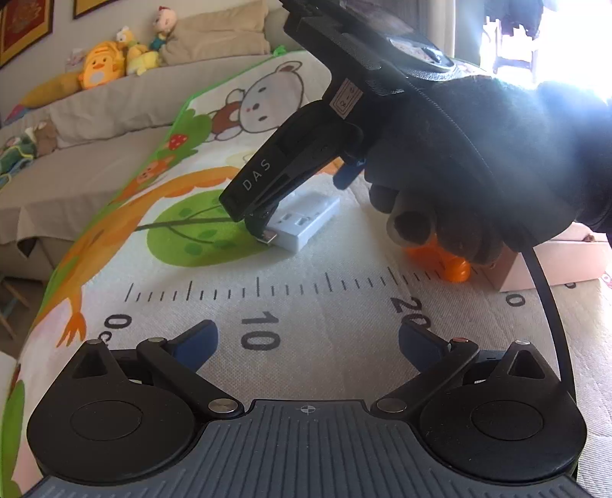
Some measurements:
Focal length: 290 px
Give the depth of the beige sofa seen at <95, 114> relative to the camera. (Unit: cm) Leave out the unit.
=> 97.7
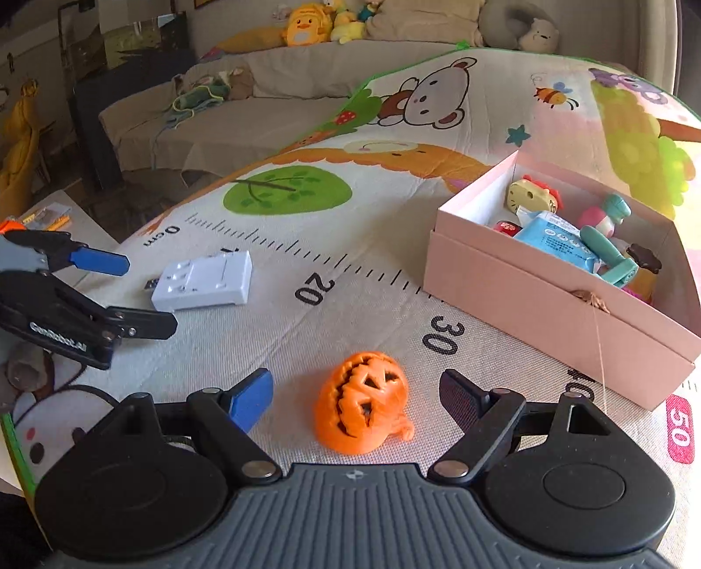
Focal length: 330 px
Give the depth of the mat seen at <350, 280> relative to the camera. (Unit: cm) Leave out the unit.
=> 25.3
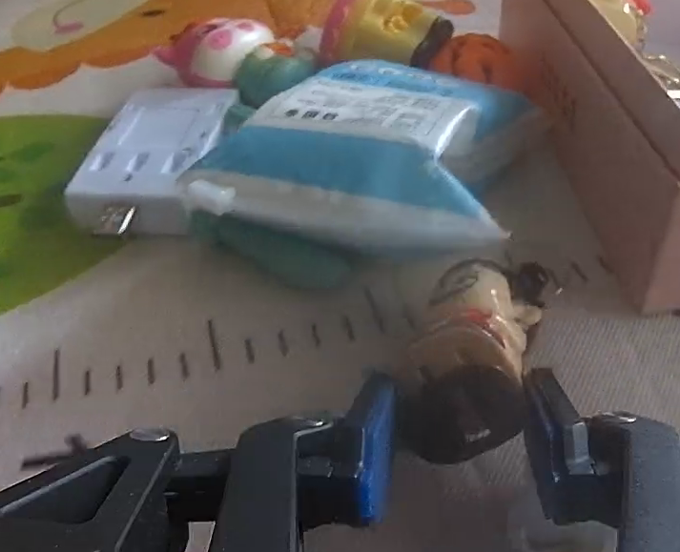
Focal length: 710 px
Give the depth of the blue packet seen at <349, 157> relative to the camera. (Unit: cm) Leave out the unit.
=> 19.4
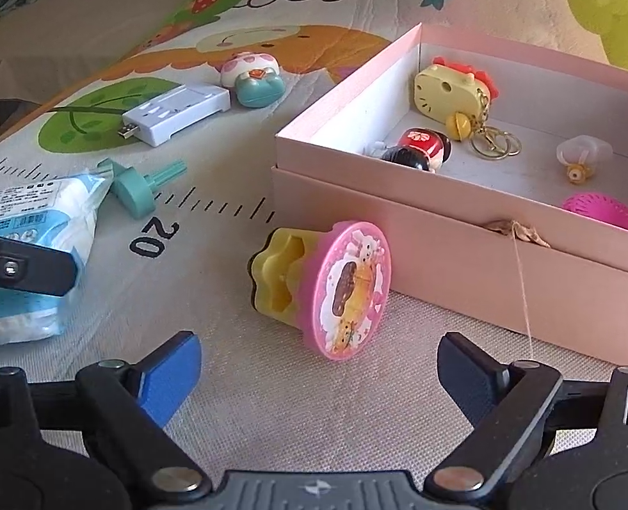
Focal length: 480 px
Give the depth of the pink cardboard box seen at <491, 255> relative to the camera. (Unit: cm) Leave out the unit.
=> 18.0
